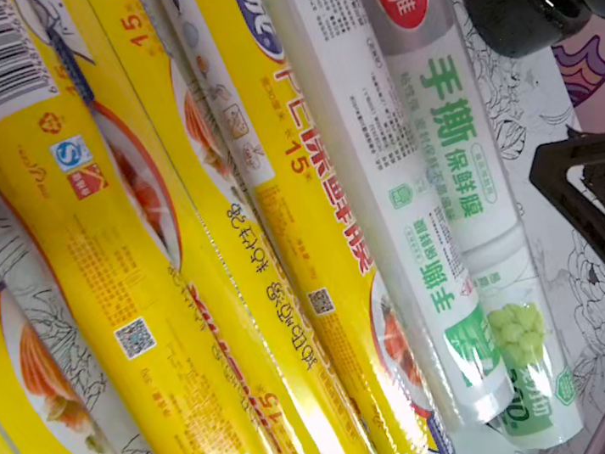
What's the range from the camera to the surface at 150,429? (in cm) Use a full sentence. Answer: The surface at 150,429 sits 20.0 cm from the camera.
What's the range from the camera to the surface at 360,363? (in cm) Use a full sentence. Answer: The surface at 360,363 sits 24.9 cm from the camera.
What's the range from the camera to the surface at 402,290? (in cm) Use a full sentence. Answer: The surface at 402,290 sits 26.9 cm from the camera.
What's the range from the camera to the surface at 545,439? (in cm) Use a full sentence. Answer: The surface at 545,439 sits 31.9 cm from the camera.
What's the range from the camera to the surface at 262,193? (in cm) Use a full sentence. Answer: The surface at 262,193 sits 24.2 cm from the camera.
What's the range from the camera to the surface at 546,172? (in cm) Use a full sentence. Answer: The surface at 546,172 sits 21.3 cm from the camera.
